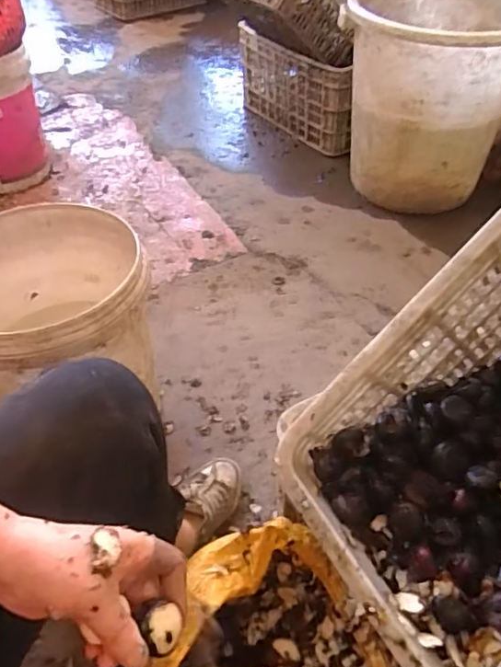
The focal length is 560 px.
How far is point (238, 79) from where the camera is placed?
2.19 m

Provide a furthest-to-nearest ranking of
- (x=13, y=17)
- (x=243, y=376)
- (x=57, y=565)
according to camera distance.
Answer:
(x=13, y=17) > (x=243, y=376) > (x=57, y=565)

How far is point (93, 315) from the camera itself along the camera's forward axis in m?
0.75

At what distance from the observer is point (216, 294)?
1312mm

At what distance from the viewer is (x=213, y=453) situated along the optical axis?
101.4cm

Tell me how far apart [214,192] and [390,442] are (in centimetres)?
121.1

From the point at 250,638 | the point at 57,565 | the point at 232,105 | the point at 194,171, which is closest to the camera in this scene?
the point at 57,565

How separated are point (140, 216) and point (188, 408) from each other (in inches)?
26.43

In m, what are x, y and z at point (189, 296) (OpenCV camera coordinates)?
(-0.141, -0.086, 1.307)

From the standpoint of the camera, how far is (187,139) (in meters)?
1.92

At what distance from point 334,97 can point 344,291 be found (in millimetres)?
695

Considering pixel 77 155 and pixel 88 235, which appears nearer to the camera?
pixel 88 235

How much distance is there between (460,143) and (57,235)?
990 millimetres

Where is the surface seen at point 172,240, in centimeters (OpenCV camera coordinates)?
(-20.2, -24.3, 146.8)

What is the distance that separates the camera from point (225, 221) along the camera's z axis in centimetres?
155.4

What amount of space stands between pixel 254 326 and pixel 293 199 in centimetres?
54.1

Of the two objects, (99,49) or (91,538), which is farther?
(99,49)

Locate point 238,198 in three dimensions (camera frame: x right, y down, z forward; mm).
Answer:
(-36, -394, 1630)

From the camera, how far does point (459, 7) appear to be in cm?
146.3

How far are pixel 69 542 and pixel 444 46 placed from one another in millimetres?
1235

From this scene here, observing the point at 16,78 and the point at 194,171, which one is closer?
the point at 16,78

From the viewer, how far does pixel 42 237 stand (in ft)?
3.15

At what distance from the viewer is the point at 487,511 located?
1.755ft
